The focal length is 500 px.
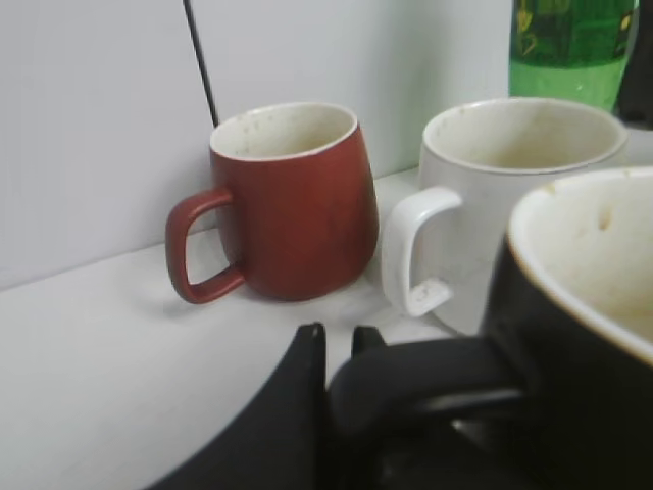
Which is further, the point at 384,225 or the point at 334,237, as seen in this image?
the point at 384,225

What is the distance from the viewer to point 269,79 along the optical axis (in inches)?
12.83

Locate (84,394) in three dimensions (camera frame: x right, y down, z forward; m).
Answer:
(-0.111, 0.077, 0.233)

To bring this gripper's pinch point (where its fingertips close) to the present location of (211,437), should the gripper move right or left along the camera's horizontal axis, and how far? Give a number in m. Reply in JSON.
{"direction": "left", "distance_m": 0.049}

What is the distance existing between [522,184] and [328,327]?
11.7 centimetres

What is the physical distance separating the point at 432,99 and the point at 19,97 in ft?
0.89

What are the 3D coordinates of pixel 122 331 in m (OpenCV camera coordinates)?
(-0.108, 0.055, 0.268)

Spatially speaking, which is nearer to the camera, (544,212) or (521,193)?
(544,212)

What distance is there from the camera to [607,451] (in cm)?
6.1

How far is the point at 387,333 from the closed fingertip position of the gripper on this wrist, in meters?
0.13

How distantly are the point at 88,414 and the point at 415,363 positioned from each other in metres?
0.20

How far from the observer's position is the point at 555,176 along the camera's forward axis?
0.18 meters

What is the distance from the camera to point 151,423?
0.705ft

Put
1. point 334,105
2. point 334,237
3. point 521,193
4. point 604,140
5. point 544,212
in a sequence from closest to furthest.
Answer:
point 544,212, point 521,193, point 604,140, point 334,237, point 334,105

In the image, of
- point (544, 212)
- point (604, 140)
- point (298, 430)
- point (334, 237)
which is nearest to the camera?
point (298, 430)

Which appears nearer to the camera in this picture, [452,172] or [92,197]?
[452,172]

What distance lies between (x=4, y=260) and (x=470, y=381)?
0.33 metres

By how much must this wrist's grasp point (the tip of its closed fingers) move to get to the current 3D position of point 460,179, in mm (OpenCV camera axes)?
(51, -55, 80)

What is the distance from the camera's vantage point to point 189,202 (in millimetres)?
236

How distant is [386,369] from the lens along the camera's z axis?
0.07 metres

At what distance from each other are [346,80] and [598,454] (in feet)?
1.03

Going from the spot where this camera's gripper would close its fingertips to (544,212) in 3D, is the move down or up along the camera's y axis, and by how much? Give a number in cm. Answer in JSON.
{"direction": "up", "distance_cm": 3.8}

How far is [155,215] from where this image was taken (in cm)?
33.5

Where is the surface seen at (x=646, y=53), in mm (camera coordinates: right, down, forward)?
(248, -135, 393)

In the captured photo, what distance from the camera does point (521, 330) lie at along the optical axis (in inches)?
2.76

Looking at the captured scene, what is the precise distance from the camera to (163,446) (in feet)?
0.67

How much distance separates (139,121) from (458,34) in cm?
23.0
